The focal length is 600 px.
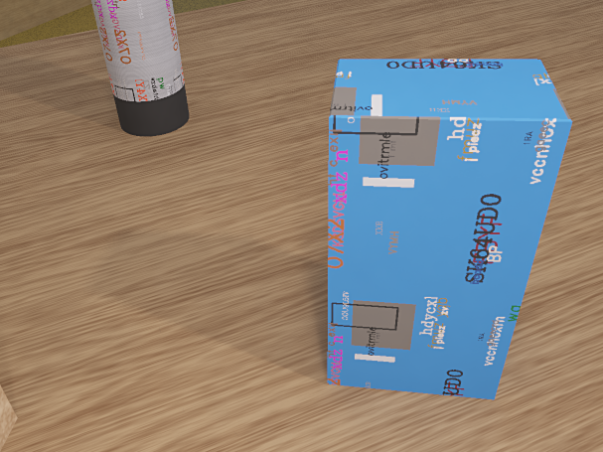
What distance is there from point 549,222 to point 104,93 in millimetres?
509

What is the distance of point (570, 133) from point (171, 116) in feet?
1.295

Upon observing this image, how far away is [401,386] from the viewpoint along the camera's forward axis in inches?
13.97

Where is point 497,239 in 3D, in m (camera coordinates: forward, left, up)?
(0.283, -0.090, -0.006)

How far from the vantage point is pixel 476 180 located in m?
0.265

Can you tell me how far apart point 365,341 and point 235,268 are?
5.70 inches

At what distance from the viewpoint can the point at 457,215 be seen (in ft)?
0.908

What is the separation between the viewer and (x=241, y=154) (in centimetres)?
58.2

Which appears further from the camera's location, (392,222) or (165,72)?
(165,72)

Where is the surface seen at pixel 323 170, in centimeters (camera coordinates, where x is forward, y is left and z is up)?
(55.5, -2.0, 5.1)

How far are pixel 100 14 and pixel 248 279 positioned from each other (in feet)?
0.988

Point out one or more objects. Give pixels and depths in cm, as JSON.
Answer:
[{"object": "box", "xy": [435, 217], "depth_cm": 27.9}]

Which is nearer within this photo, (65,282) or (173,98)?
(65,282)

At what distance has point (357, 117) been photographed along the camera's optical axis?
253 mm

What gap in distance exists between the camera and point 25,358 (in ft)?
1.251

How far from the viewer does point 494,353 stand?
1.078 ft

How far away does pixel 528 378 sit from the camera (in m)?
0.365
